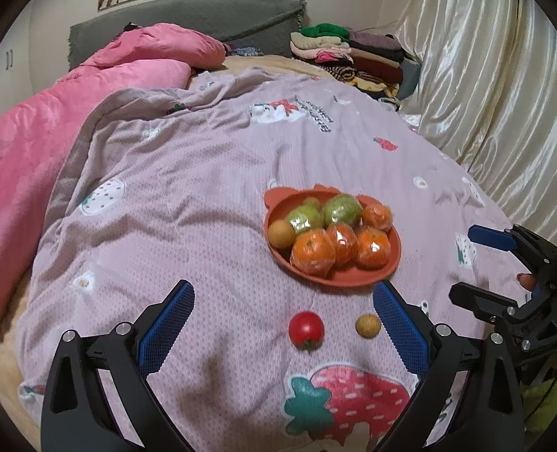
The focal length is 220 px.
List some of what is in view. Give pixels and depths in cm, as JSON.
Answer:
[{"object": "round terracotta plate", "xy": [393, 256], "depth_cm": 22.4}, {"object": "small tan round fruit", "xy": [281, 234], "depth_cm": 19.6}, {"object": "mauve waffle-knit blanket", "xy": [195, 194], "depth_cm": 22.8}, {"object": "glossy red tomato", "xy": [306, 331], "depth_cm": 15.6}]

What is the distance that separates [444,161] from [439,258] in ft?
1.22

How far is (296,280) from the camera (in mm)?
201

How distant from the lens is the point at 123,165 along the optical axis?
10.04 inches

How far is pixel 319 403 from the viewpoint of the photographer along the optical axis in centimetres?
13.1

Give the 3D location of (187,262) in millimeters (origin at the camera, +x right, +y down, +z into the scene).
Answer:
(-86, 35, 196)

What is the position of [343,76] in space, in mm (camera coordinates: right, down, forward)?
(460, -1070, 1288)

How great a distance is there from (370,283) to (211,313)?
14.4cm

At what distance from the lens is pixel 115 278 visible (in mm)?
164

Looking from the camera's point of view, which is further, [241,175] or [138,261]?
[241,175]

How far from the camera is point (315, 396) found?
0.14 meters

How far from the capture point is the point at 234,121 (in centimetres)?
38.6

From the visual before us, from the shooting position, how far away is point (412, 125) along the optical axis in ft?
3.86

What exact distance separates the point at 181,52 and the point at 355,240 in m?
0.87

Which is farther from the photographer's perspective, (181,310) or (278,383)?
(278,383)

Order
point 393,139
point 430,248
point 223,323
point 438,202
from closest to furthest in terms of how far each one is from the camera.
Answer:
point 223,323 → point 430,248 → point 438,202 → point 393,139

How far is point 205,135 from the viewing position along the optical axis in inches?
13.55

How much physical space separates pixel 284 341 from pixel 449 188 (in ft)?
1.38
